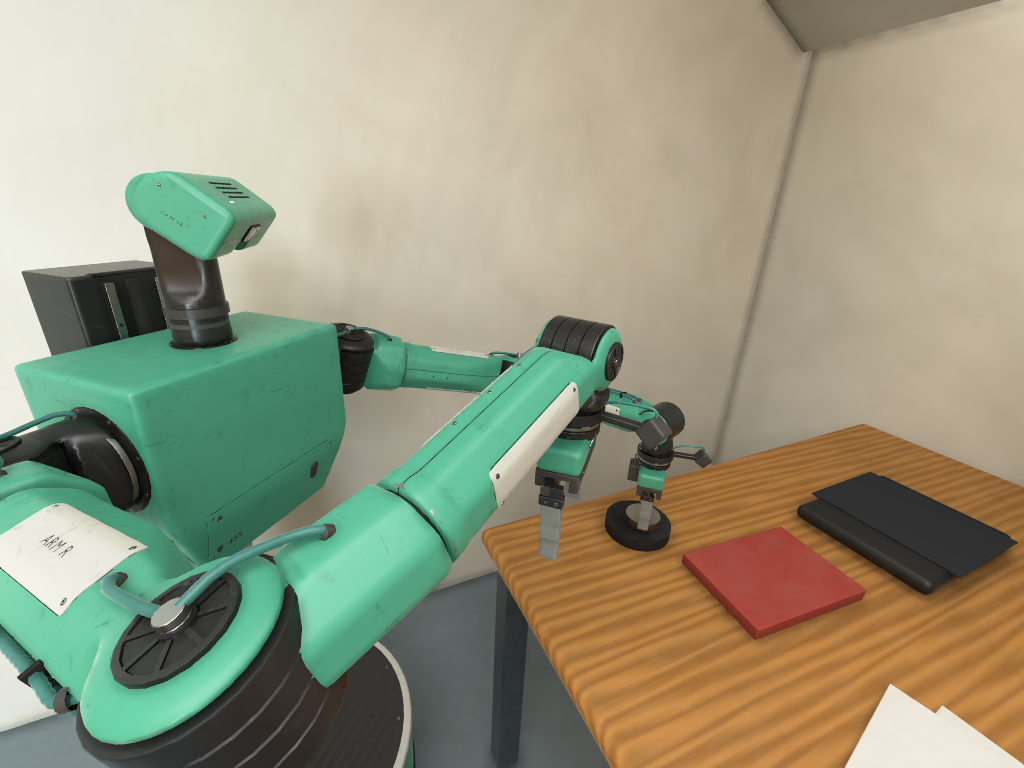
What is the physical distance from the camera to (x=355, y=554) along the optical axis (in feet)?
0.85

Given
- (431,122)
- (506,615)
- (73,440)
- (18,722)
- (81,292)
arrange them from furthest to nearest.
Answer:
(18,722), (431,122), (506,615), (81,292), (73,440)

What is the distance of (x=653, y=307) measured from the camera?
5.495 feet

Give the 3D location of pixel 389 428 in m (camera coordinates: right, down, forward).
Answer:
(-0.379, 0.138, 1.390)

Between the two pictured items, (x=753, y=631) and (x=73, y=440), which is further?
(x=753, y=631)

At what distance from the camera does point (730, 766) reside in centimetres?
56.5

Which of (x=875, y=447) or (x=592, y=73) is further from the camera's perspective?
(x=875, y=447)

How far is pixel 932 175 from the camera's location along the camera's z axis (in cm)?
132.5

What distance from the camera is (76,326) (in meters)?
0.60

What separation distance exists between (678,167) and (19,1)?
159.1cm

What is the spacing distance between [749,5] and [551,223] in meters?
0.93

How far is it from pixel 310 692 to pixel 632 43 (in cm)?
161.1

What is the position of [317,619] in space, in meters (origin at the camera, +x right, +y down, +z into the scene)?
(-0.103, 0.125, 0.239)

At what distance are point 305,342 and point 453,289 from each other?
68.5cm

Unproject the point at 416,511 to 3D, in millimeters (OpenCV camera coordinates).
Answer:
(-60, 79, 280)

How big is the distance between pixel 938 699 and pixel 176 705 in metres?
0.95

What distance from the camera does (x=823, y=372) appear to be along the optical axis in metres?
1.68

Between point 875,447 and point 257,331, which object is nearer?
point 257,331

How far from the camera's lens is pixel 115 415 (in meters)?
0.48

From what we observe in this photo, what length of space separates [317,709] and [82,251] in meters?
1.16

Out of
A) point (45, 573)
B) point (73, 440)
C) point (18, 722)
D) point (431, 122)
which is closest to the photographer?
point (45, 573)

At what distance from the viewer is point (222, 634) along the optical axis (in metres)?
0.21

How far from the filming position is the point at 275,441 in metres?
0.66
